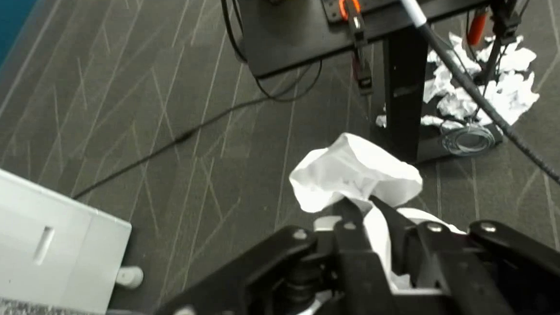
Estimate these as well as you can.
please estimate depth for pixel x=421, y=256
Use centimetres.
10.0 cm
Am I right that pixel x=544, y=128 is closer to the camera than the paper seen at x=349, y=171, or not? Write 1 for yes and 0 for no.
0
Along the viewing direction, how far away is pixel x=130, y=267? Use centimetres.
129.9 cm
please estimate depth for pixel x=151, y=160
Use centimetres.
154.2 cm
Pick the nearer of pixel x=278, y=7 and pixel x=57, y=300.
pixel x=278, y=7
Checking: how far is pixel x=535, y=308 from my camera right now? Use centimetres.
9.8 cm
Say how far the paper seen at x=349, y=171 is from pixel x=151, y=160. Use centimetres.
150.6 cm
